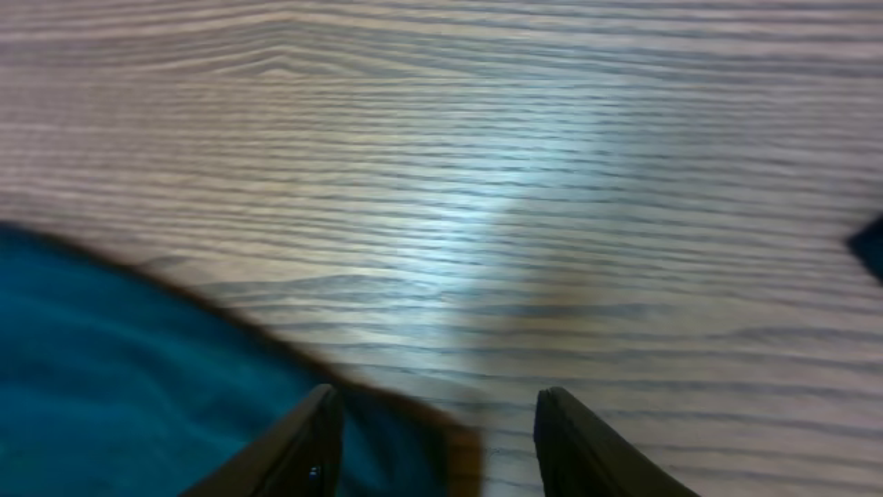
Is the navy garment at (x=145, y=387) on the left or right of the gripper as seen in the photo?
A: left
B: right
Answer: A
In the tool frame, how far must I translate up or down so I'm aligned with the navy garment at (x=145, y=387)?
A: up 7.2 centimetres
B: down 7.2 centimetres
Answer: B
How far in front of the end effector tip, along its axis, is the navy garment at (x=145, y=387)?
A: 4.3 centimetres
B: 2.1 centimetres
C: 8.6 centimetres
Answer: C
